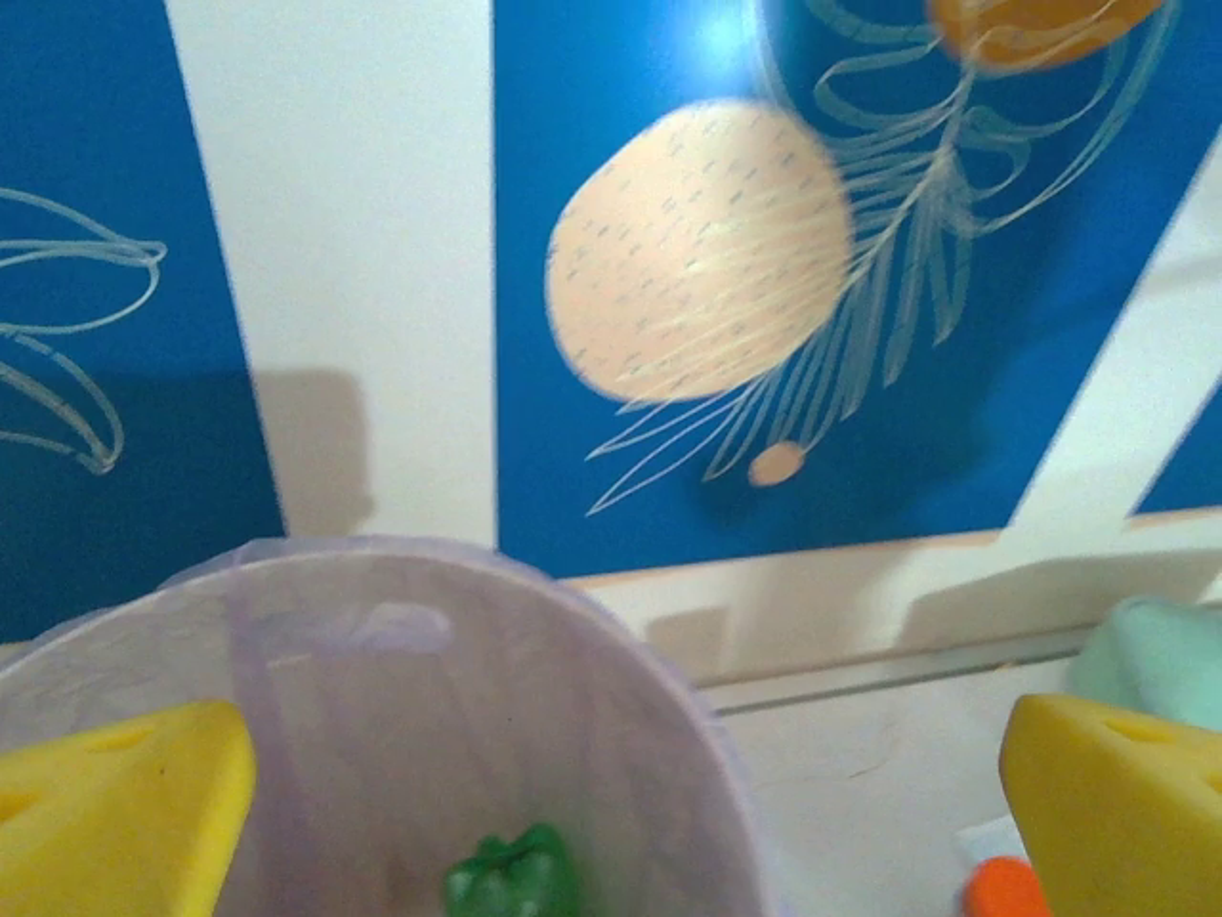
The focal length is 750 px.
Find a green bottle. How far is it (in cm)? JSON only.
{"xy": [512, 883], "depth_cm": 33.9}
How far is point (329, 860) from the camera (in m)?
0.380
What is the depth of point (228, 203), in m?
0.330
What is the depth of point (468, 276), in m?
0.376
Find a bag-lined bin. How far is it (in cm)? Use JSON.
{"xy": [382, 688], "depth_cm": 33.1}
